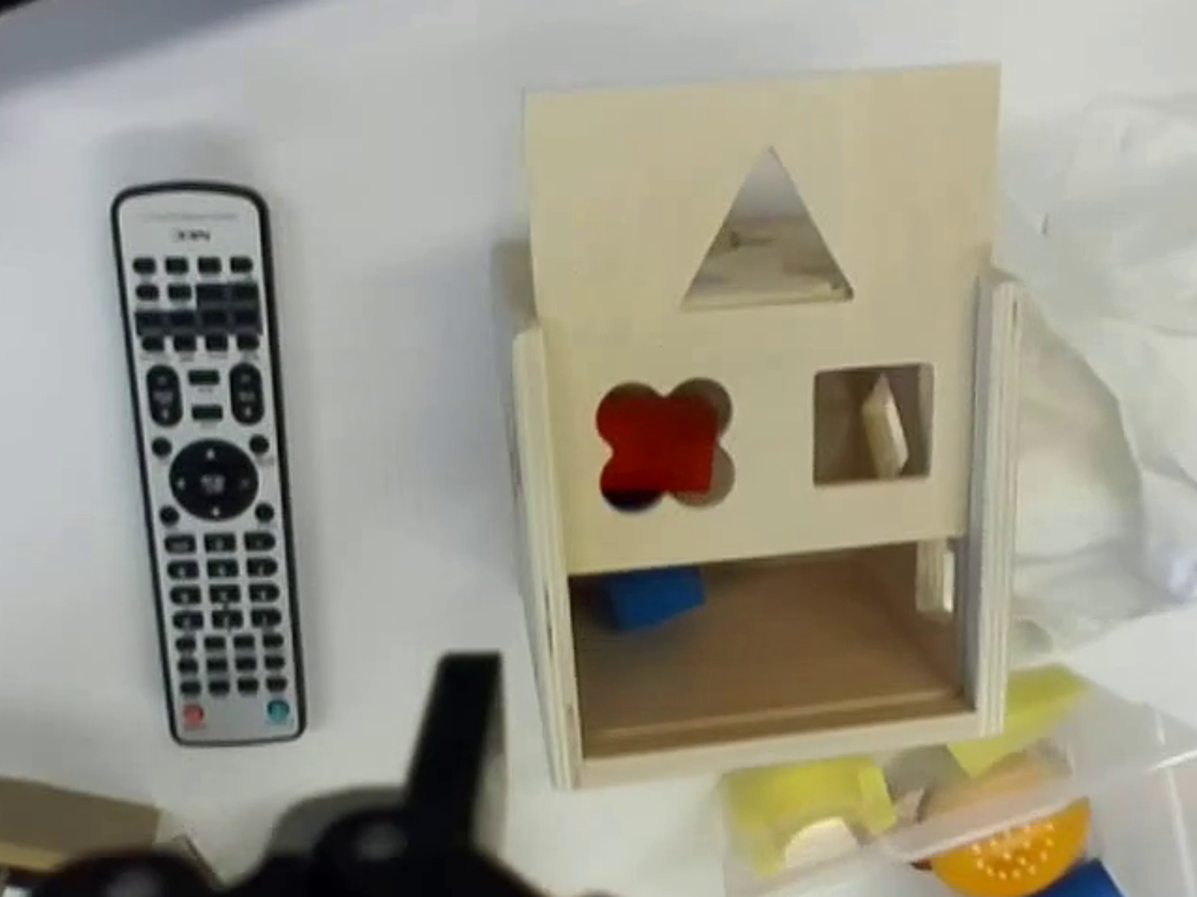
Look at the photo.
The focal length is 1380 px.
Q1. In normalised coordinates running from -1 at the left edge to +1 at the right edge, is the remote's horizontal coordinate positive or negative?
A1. Negative

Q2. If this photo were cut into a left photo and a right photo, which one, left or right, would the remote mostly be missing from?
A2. Right

